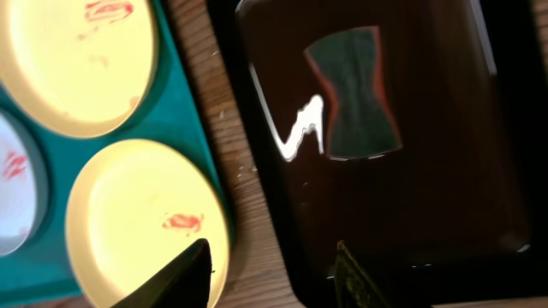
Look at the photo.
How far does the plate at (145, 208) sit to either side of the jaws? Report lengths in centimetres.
left 12.7 cm
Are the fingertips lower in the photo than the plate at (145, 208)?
yes
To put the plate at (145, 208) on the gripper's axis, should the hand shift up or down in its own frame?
down
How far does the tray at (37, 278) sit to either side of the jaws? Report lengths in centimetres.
left 29.8 cm
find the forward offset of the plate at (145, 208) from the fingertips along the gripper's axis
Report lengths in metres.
0.156 m
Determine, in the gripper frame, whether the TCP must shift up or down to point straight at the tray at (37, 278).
down
